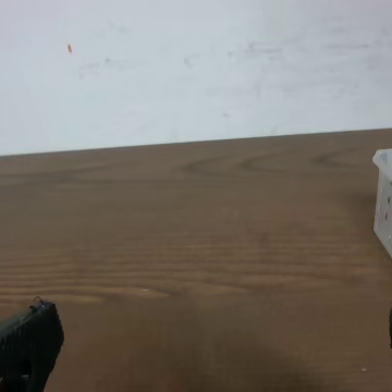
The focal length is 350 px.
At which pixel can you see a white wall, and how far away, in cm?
(196, 66), 55.0 cm

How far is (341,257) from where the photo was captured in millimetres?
341

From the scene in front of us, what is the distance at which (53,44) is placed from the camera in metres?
0.541

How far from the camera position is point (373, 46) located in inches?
20.68

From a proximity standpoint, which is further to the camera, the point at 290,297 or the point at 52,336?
the point at 290,297

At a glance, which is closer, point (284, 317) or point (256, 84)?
point (284, 317)

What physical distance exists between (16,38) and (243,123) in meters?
0.367

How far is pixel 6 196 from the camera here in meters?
0.515

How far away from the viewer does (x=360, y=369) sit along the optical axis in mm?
244

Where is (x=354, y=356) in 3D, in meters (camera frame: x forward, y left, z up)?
(0.253, -0.118, -0.120)

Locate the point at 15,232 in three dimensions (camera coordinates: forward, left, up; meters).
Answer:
(0.436, 0.213, -0.043)

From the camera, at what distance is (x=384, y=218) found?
33.4cm

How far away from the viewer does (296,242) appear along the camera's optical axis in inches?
14.52

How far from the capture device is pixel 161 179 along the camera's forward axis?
1.682 feet

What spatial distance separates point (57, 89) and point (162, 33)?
19.3 centimetres

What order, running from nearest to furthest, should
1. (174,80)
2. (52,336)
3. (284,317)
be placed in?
1. (52,336)
2. (284,317)
3. (174,80)

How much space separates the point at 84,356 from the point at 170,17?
451 millimetres

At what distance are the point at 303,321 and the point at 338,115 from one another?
1.369ft
